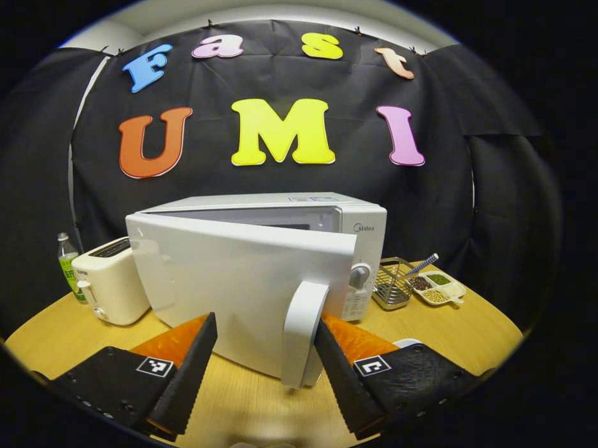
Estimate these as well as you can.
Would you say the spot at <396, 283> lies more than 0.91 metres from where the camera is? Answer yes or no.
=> No
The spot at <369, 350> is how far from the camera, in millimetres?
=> About 85 millimetres
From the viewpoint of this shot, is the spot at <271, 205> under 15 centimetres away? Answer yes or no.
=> No
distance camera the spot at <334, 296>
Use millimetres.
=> About 134 millimetres
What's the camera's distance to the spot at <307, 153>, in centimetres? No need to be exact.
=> About 62 centimetres
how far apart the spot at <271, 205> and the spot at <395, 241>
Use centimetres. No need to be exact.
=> About 59 centimetres
